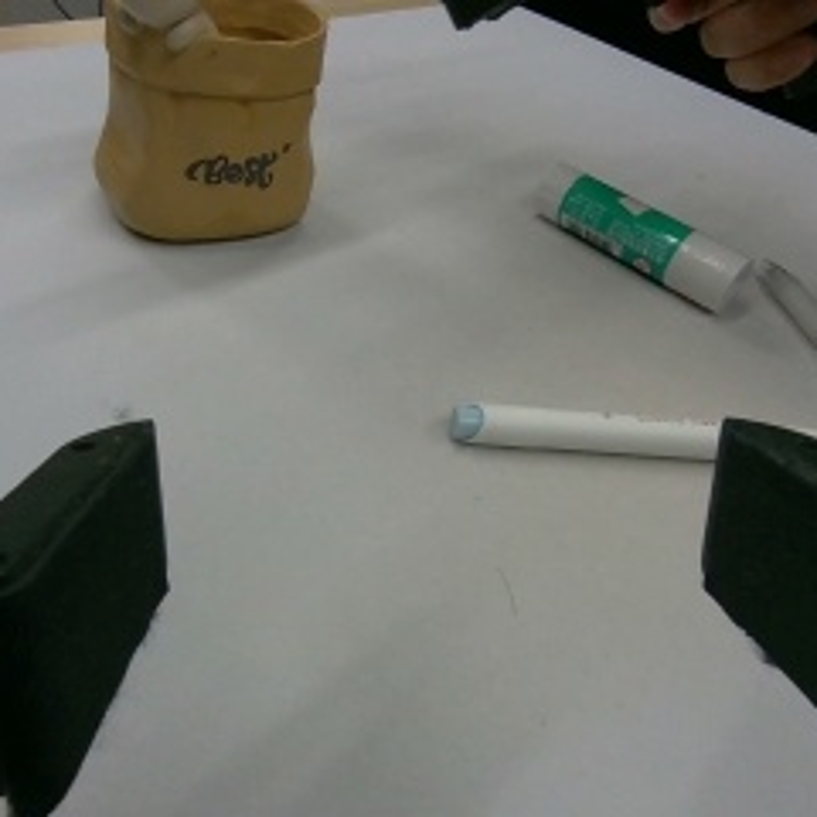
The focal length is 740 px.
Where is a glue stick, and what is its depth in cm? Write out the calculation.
Location: (662, 246)
Opposite edges: (542, 182), (733, 288)
Span in the image = sqrt((733 - 542)^2 + (288 - 182)^2) = 218 px
Physical span: about 9.4 cm
Depth = focal length * physical span / span in the image = 740 * 9.4 / 218 = 31.9 cm
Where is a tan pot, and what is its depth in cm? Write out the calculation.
Location: (205, 144)
Opposite edges: (109, 112), (306, 126)
Span in the image = sqrt((306 - 109)^2 + (126 - 112)^2) = 197 px
Physical span: about 6.9 cm
Depth = focal length * physical span / span in the image = 740 * 6.9 / 197 = 25.9 cm
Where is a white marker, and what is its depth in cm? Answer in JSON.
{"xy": [512, 427], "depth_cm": 22.3}
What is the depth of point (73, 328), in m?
0.238
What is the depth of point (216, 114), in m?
0.249
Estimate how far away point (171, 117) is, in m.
0.248
